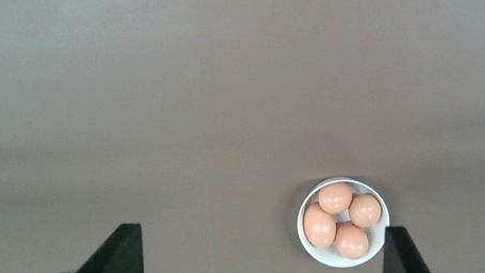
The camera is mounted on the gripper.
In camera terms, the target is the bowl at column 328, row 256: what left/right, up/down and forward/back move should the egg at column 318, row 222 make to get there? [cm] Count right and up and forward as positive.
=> (1.3, -4.7, 0.8)
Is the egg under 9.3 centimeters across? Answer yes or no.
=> yes
